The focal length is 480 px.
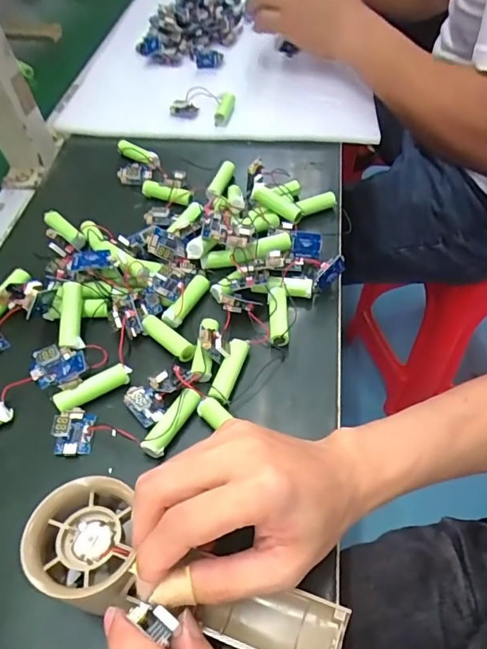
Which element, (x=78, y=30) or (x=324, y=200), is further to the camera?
(x=78, y=30)

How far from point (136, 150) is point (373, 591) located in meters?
0.481

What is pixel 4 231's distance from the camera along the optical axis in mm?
473

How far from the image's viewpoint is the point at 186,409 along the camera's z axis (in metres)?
0.311

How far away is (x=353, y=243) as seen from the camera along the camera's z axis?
78.2cm

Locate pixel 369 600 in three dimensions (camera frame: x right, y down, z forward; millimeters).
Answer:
(104, 230, 370)

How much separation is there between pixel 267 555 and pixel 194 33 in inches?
27.09

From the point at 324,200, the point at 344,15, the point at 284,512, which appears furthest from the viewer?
the point at 344,15

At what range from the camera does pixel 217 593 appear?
0.198 metres

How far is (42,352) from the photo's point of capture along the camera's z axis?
1.158 ft

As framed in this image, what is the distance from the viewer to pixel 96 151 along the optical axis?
54.8cm

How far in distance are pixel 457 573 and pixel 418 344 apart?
0.750 meters

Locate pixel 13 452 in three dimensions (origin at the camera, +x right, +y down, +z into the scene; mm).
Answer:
(-148, 84, 317)

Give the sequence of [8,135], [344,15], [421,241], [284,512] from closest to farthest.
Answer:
1. [284,512]
2. [8,135]
3. [344,15]
4. [421,241]

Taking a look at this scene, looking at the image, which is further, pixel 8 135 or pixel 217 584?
pixel 8 135

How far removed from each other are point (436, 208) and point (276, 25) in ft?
1.095

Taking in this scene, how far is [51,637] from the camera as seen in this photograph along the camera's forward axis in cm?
24.6

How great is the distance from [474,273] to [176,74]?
53.2 centimetres

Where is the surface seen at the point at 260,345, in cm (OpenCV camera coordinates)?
(1.3, 1.7, 35.8)

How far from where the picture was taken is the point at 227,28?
0.697 metres

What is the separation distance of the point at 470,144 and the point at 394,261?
299 millimetres

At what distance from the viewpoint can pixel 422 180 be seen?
727 millimetres
